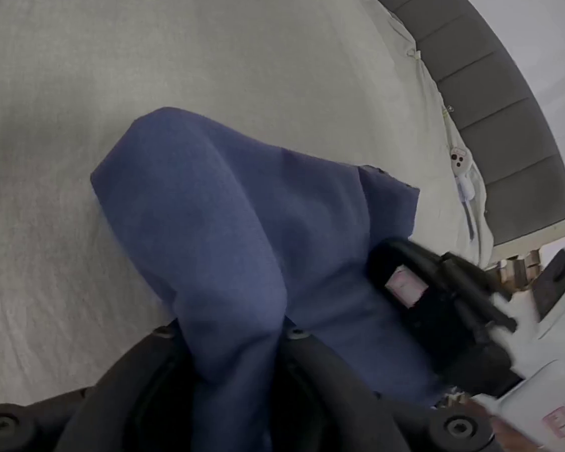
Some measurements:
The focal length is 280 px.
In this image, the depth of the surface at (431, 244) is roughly 369 millimetres.
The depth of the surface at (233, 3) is 188 millimetres.
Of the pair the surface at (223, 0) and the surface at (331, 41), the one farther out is the surface at (331, 41).
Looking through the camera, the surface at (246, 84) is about 173 millimetres away.
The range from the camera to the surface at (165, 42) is 132 millimetres.
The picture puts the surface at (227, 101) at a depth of 157 millimetres.
